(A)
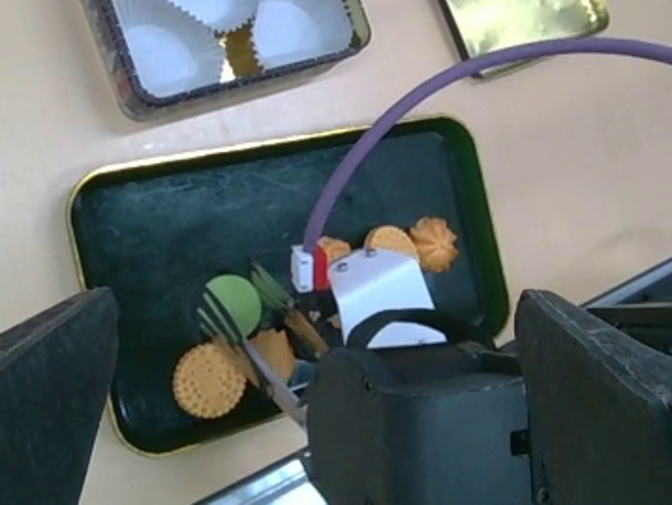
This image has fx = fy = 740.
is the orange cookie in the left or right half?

left

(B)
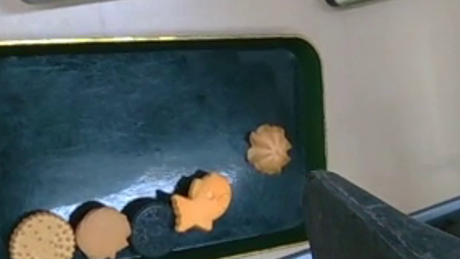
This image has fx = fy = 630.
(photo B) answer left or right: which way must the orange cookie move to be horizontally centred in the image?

right

